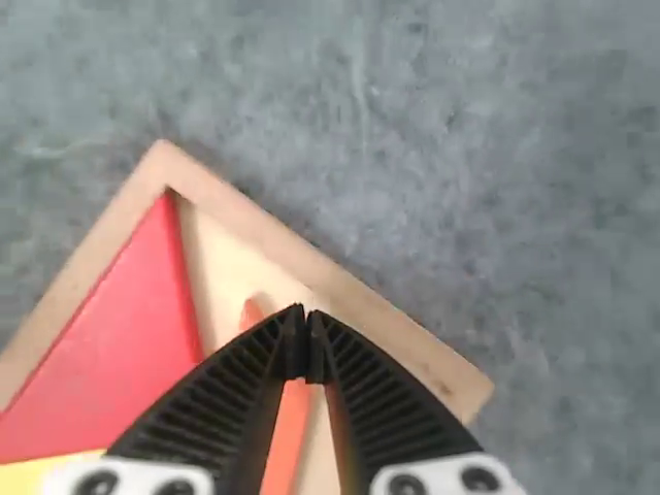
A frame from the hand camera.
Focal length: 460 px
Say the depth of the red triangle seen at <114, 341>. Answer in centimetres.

13.4 cm

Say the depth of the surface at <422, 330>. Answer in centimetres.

14.2 cm

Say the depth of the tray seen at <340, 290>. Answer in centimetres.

13.9 cm

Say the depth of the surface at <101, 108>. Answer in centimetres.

13.9 cm

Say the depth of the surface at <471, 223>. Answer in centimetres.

14.8 cm

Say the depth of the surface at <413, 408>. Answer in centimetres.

9.1 cm

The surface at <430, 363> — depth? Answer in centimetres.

14.2 cm

